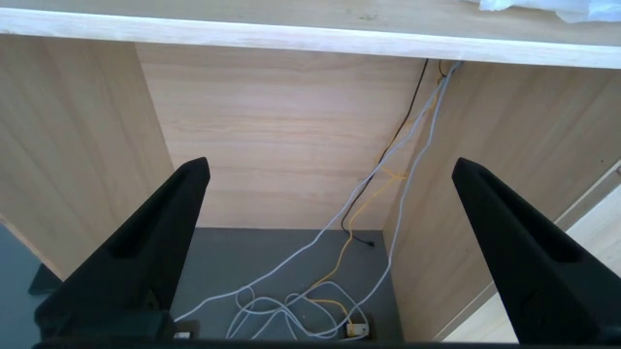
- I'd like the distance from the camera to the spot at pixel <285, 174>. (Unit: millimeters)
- About 1111 mm.
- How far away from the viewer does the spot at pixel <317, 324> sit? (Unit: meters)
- About 1.111 m.
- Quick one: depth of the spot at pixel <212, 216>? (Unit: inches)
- About 49.8 in.
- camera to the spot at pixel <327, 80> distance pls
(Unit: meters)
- About 0.866 m.
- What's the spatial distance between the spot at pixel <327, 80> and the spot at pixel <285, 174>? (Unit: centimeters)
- About 36.7 cm.
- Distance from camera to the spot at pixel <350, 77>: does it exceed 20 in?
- Yes.
